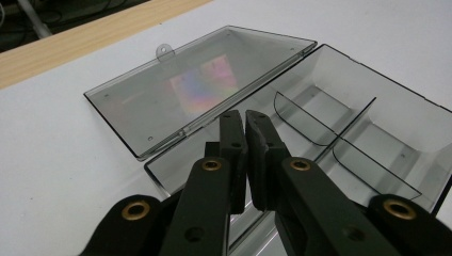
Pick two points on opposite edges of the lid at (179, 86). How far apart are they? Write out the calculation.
Physical size ≈ 18.0 cm
Endpoints: (113, 128), (266, 33)
Size in pixels = √((266 − 113)² + (128 − 33)²) = 180 px
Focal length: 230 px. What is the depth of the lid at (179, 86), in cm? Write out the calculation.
Distance = focal length × physical size / size in pixels = 230 × 18.0 / 180 = 23.0 cm
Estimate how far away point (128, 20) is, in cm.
33.3
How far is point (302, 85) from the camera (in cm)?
22.7
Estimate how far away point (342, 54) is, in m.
0.193
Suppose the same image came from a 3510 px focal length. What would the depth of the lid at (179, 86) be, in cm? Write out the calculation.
Distance = focal length × physical size / size in pixels = 3510 × 18.0 / 180 = 351.0 cm
